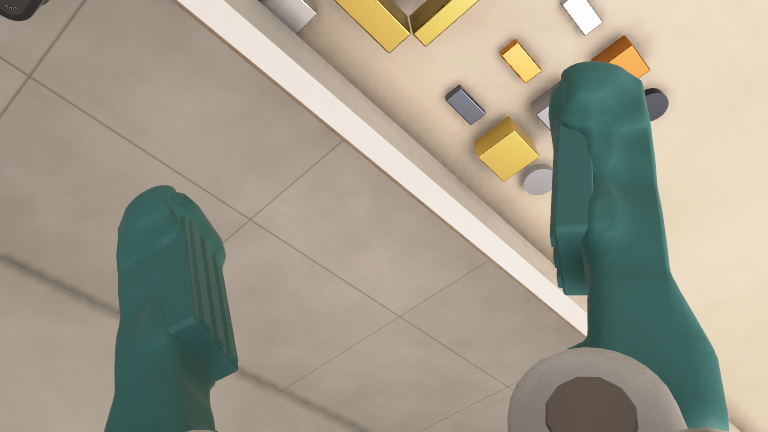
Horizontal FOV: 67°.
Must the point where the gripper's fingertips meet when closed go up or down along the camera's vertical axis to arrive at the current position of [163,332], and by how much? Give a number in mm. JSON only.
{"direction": "down", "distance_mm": 29}

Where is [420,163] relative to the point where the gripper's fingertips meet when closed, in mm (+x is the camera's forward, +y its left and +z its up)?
(556, -45, 51)

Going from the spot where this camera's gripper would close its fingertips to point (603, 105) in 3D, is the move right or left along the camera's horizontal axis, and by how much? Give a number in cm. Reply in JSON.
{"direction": "right", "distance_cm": 3.9}

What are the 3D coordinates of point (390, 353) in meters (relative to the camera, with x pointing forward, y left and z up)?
(2.344, -0.026, -0.552)

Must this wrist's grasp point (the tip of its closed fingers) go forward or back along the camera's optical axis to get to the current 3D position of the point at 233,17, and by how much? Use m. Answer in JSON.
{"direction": "forward", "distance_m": 0.416}

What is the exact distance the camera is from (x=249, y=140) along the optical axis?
1.644 meters

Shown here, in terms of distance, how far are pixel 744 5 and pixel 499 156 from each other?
0.308 meters

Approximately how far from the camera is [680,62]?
2.235ft

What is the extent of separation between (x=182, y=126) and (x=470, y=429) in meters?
1.975

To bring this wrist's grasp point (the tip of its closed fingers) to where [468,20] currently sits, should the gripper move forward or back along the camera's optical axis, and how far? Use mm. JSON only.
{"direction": "forward", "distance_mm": 512}

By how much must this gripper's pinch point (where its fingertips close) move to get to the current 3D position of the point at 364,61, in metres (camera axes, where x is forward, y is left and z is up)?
(0.538, 0.020, 0.164)

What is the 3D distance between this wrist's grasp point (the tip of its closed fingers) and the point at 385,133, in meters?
0.531

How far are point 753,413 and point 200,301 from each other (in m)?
1.456

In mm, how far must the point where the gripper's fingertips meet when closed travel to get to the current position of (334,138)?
1551

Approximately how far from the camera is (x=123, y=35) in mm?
1426

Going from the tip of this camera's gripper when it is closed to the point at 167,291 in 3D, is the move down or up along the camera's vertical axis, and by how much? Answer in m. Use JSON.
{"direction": "down", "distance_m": 0.023}

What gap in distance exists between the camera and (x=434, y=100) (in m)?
0.698

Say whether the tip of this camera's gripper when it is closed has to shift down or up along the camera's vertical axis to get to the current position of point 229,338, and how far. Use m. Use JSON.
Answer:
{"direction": "down", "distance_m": 0.032}

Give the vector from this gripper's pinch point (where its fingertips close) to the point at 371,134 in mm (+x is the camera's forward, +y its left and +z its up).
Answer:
(508, 11, 78)

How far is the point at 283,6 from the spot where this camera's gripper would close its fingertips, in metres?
0.529
